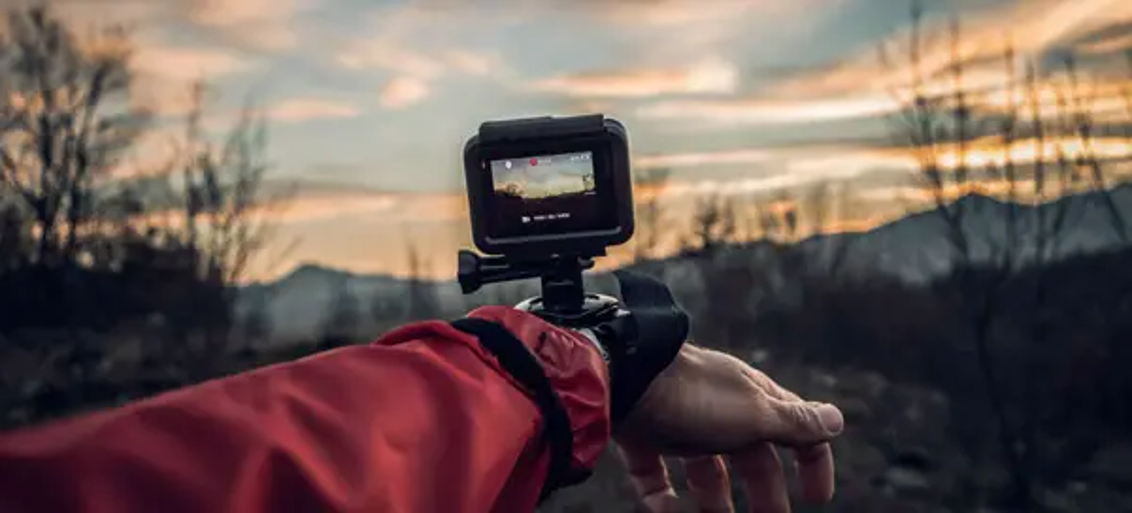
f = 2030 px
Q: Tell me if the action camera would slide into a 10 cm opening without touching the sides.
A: yep
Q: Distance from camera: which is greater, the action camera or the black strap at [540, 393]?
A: Looks like the action camera.
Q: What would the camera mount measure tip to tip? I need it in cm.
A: That's around 7.1 cm.
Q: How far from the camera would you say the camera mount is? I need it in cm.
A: 87.1 cm from the camera.
